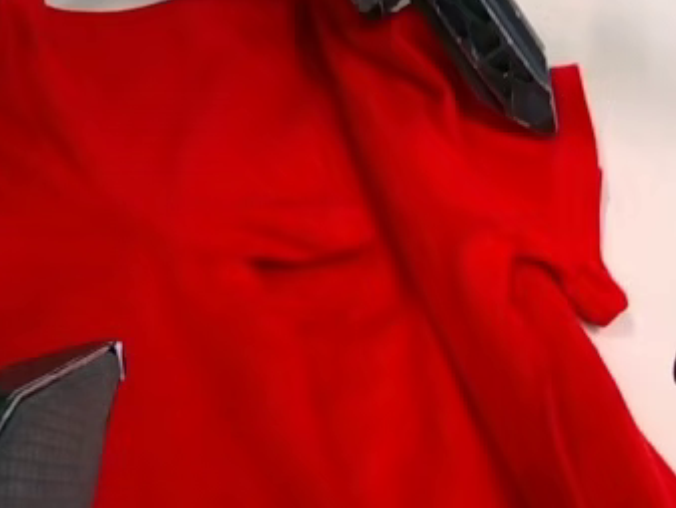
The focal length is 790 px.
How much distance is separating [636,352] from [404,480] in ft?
0.283

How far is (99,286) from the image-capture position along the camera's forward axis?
0.226 metres

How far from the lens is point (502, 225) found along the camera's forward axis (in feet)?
0.828

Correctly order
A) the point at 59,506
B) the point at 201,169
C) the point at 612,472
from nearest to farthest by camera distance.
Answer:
the point at 59,506
the point at 612,472
the point at 201,169

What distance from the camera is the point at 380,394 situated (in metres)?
0.215

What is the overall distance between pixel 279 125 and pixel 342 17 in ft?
0.197

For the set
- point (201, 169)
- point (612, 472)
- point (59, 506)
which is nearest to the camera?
point (59, 506)

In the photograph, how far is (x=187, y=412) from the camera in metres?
0.204

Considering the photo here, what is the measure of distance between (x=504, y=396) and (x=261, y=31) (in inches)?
6.89

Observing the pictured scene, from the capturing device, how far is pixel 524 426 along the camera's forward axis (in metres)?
0.207

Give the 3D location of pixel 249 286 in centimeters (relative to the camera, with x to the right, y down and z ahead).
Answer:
(-2.6, 1.0, 23.3)

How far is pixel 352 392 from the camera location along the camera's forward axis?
21.5 centimetres

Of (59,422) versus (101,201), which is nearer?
(59,422)

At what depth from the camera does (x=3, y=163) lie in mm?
250

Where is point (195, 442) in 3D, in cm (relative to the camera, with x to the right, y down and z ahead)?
(-3.6, 4.8, 19.9)

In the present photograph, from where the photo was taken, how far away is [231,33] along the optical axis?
307 mm

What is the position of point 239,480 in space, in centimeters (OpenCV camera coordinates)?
(-2.4, 5.6, 19.3)

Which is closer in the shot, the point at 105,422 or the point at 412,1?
the point at 105,422

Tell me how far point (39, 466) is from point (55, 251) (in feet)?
0.543

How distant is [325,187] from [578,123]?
10.8 cm

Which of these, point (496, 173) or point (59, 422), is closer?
point (59, 422)

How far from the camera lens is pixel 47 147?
0.832 feet

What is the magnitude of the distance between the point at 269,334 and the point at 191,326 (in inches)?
0.86
